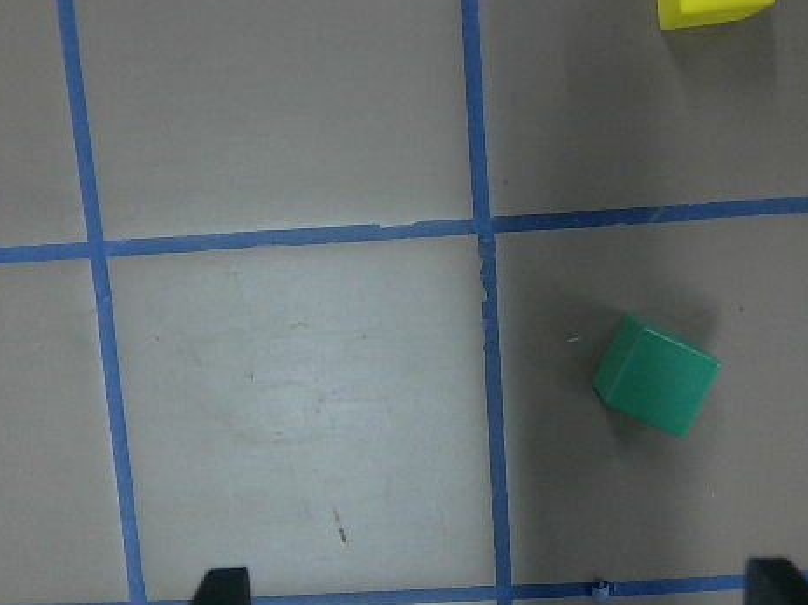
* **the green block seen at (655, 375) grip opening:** 6.0 centimeters
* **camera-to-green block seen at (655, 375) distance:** 47.0 centimeters
